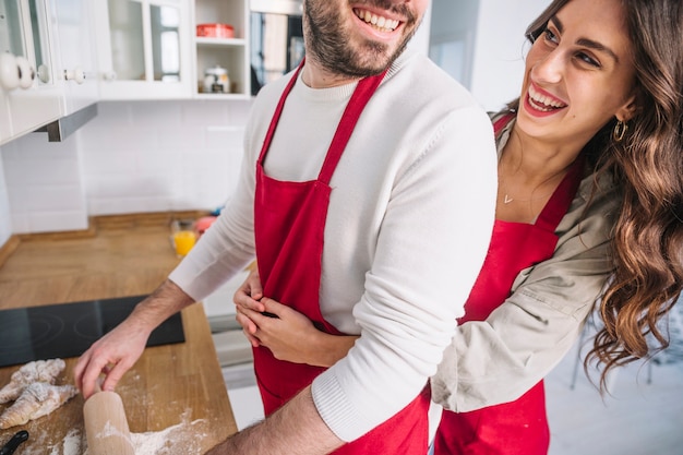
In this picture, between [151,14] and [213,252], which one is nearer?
[213,252]

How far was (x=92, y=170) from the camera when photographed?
197 centimetres

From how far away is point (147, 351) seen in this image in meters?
1.18

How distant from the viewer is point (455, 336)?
36.8 inches

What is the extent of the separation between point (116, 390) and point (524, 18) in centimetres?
213

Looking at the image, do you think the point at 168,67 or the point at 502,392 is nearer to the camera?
the point at 502,392

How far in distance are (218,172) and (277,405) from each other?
4.63 ft

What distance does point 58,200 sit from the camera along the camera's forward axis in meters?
1.87

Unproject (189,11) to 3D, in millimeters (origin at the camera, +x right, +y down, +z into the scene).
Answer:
(-521, -740, 1686)

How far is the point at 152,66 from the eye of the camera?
1.68m

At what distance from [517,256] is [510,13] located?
1464 mm

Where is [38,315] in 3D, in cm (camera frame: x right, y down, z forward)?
(-82, 24, 134)

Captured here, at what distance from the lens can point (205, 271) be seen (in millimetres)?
1065

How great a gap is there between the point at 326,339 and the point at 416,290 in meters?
0.23

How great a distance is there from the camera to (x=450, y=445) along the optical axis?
1.19 m

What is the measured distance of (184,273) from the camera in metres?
1.07

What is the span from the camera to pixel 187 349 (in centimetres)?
121

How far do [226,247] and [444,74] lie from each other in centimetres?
59

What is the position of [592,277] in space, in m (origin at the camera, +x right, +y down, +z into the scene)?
(0.50, 0.10, 0.98)

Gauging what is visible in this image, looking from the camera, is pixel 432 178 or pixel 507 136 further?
pixel 507 136

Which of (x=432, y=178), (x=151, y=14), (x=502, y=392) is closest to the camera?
(x=432, y=178)

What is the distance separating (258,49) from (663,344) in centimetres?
154

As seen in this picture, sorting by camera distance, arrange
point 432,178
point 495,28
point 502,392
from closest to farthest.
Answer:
point 432,178
point 502,392
point 495,28
